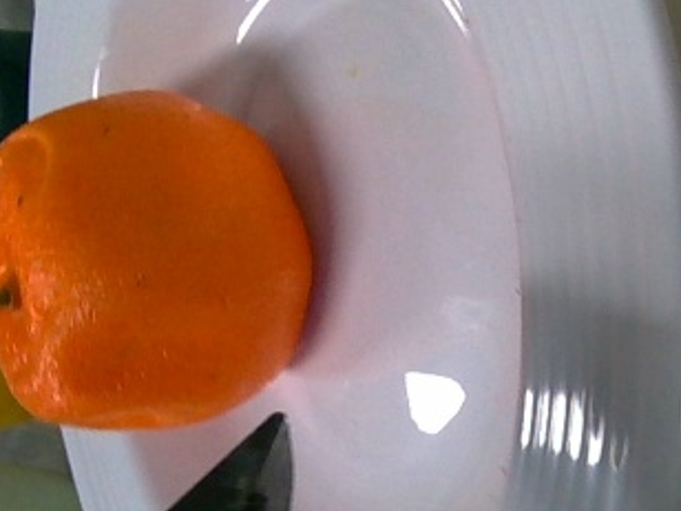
Locate a plate with one point.
column 580, row 140
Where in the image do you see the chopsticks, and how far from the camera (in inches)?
No chopsticks in view, so I can't say.
What's the z-distance of the spot at pixel column 381, row 257 from the camera?
6.9 in
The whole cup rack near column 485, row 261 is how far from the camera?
This photo doesn't show any whole cup rack.
